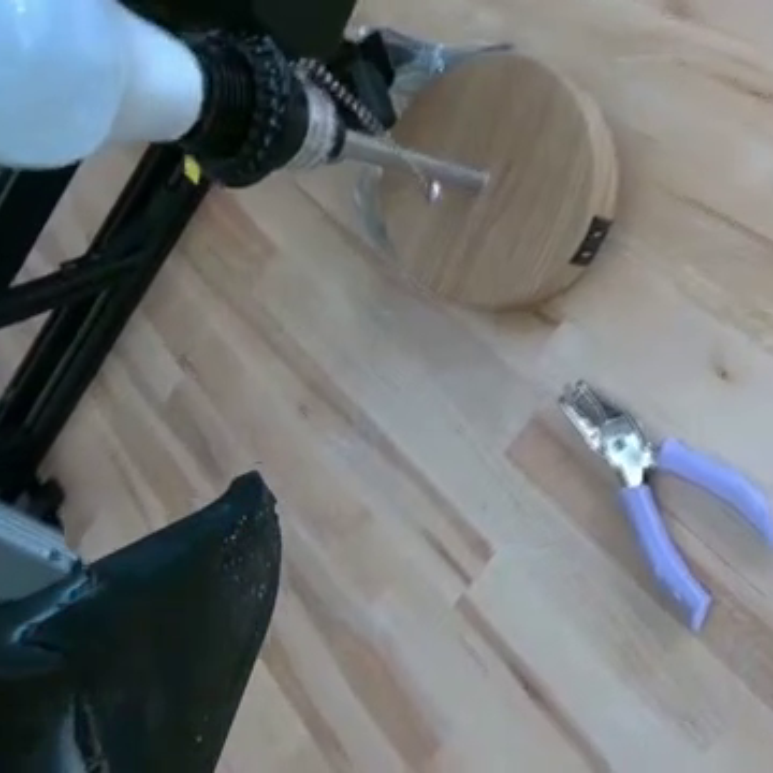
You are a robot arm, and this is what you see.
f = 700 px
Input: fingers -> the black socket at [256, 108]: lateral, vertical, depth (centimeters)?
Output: Shift 9.8cm to the left, 6.4cm up and 20.6cm forward.
